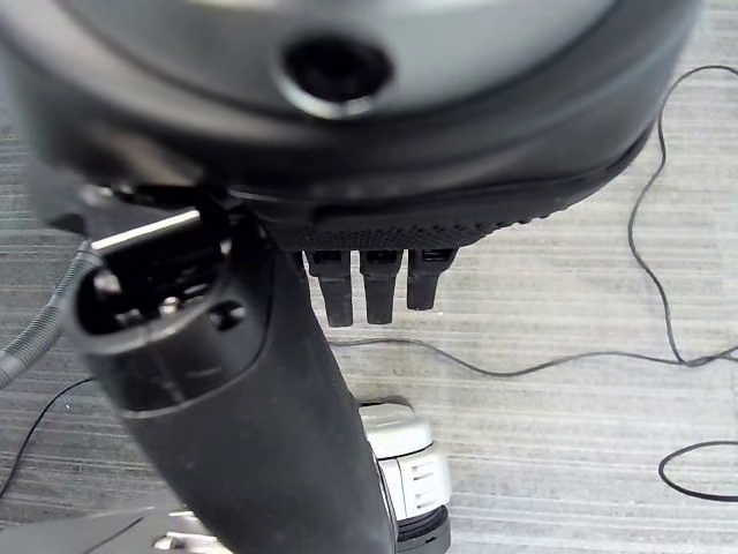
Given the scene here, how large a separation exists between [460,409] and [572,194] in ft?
1.645

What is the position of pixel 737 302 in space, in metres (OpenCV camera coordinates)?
(0.558, 0.022, 0.520)

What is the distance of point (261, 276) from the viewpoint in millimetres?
66

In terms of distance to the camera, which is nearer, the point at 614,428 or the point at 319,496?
the point at 319,496

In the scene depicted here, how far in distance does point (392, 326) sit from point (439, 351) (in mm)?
83

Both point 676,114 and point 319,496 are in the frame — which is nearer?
point 319,496

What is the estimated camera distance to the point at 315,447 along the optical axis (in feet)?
0.267

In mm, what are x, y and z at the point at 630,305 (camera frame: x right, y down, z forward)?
(400, 26, 532)

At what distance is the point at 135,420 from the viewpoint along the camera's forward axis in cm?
5.5

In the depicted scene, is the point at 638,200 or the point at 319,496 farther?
the point at 638,200

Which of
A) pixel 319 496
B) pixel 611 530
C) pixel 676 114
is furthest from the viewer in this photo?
pixel 676 114

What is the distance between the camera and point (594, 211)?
565 mm

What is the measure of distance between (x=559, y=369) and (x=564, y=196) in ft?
1.750

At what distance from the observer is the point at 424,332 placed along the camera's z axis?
552mm

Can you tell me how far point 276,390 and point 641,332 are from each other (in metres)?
0.628

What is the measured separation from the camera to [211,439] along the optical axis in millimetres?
61

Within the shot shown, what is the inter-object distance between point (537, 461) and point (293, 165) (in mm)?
575

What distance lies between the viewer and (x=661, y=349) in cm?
51.7

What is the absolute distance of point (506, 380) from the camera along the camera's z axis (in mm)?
525

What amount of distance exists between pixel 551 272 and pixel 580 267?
0.045 metres

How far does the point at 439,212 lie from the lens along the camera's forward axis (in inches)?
2.81

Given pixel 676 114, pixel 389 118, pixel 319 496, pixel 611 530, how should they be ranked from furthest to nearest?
pixel 676 114 → pixel 611 530 → pixel 319 496 → pixel 389 118

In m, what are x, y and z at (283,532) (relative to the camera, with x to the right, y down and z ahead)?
(-0.021, 0.060, 0.086)
